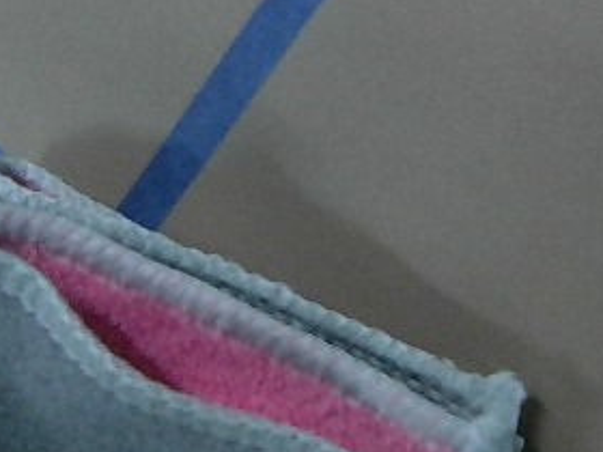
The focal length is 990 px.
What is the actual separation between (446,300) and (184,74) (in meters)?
0.07

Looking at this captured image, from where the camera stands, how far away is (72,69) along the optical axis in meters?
0.21

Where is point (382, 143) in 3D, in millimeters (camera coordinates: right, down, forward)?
(14, -15, 177)

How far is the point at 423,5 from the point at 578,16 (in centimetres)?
2.8

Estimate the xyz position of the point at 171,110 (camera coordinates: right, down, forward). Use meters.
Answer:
(-0.026, -0.023, 0.198)

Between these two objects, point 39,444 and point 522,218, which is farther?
point 39,444

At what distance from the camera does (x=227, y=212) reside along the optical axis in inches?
7.63

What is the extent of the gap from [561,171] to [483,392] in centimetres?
3.9

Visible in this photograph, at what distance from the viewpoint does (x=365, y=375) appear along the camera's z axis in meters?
0.17

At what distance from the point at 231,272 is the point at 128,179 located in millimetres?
35

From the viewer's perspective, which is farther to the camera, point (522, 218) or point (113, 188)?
point (113, 188)

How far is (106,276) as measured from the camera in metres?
0.18

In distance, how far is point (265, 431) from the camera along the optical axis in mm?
169

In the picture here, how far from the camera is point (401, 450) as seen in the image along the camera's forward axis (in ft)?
0.55

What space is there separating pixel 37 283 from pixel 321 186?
0.175 ft

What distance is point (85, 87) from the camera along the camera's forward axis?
0.21 meters

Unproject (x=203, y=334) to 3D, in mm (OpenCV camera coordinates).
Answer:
(-17, 19, 178)

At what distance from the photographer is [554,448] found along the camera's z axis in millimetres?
168

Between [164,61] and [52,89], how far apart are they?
28 mm

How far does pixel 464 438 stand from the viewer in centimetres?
16.6
